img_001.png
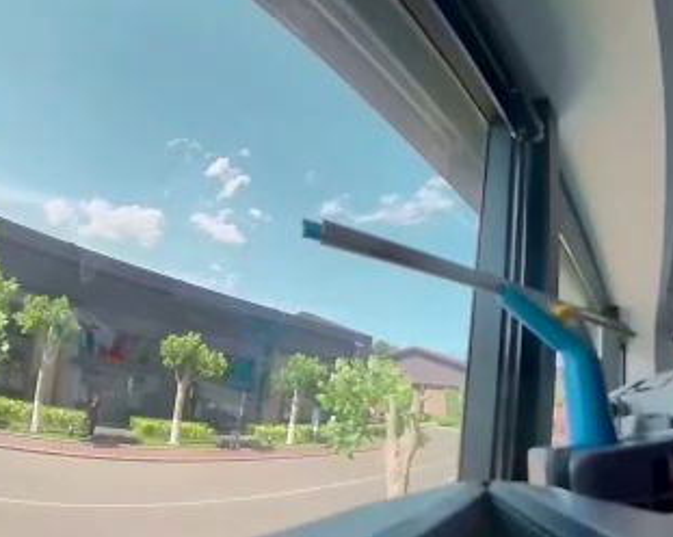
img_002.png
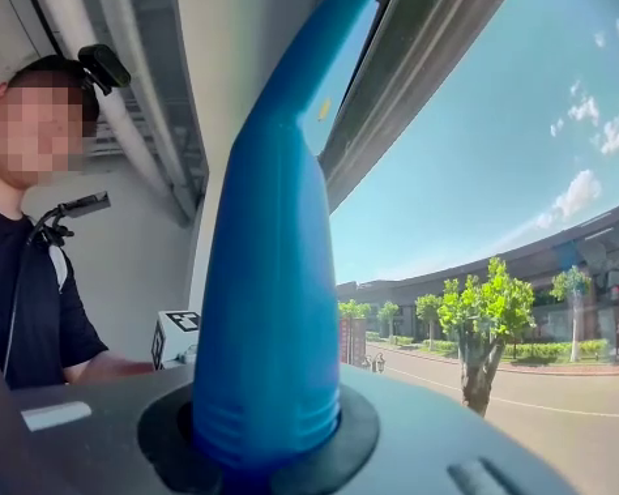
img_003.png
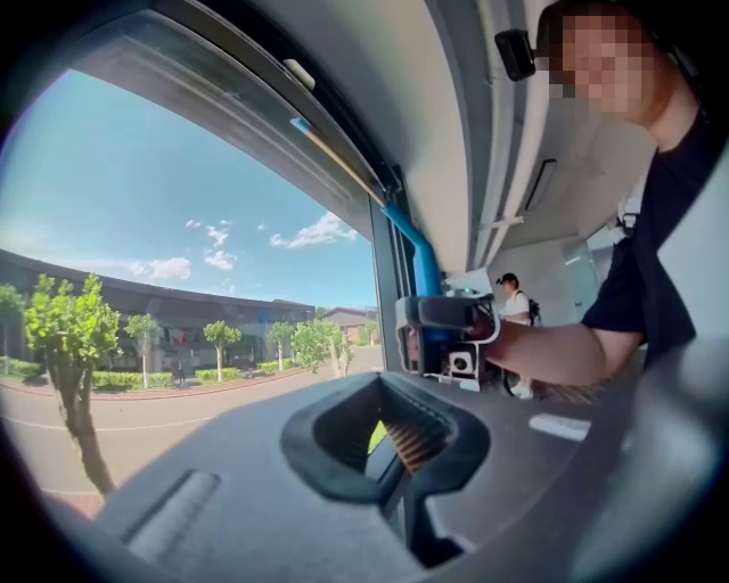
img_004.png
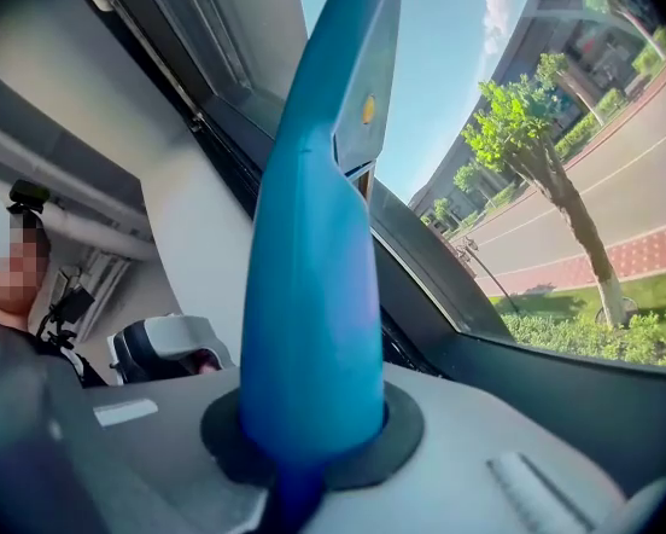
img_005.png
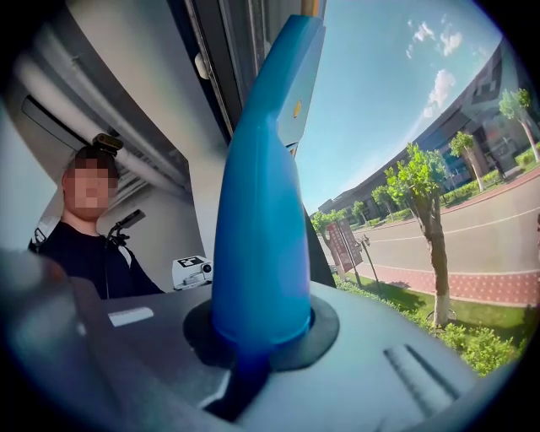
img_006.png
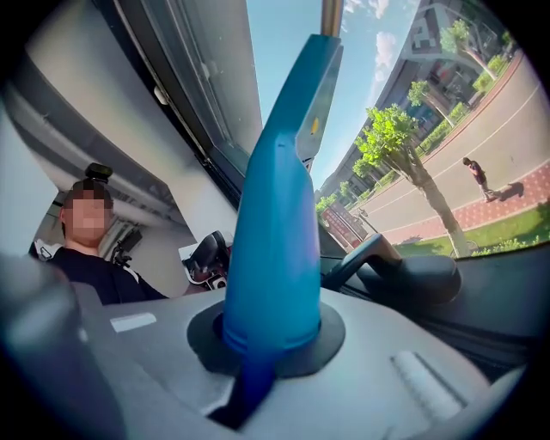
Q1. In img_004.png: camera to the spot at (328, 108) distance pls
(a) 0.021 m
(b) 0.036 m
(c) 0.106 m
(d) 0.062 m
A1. (d) 0.062 m

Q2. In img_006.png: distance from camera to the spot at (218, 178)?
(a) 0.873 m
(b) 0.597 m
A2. (b) 0.597 m

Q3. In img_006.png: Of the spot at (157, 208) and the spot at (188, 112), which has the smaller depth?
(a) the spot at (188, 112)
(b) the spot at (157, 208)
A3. (a) the spot at (188, 112)

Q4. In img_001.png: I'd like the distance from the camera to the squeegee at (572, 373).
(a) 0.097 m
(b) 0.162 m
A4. (b) 0.162 m

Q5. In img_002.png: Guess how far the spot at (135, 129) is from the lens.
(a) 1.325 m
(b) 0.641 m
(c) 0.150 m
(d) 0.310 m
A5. (b) 0.641 m

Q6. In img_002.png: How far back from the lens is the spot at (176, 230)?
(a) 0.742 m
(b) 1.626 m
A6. (b) 1.626 m

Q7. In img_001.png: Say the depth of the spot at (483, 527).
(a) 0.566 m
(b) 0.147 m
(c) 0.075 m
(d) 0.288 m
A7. (c) 0.075 m

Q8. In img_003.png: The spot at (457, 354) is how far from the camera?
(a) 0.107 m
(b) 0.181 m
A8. (b) 0.181 m

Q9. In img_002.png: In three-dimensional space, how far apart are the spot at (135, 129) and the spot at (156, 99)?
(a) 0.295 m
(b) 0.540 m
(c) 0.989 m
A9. (a) 0.295 m

